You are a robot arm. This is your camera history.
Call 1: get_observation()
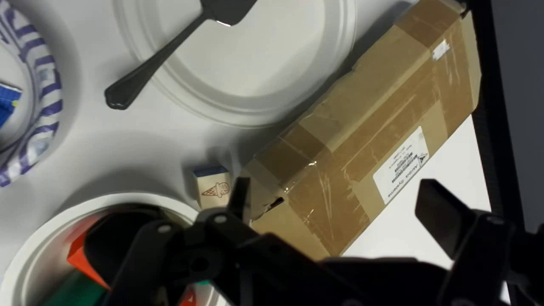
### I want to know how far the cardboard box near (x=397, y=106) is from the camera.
0.290 m

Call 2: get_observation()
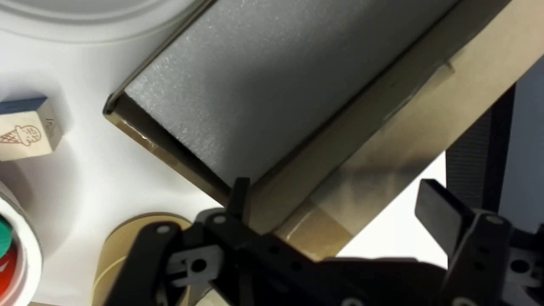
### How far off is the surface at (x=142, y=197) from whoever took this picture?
0.276 m

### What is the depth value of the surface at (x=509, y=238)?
0.102 m

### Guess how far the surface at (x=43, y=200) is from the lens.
0.246 m

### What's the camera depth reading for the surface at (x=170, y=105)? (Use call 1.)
0.282 m

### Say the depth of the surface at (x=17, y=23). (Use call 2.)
0.183 m

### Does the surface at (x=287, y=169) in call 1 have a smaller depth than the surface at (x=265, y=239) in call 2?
no

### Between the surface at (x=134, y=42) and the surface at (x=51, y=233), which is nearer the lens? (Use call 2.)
the surface at (x=134, y=42)

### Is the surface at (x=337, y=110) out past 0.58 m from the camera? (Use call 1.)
no

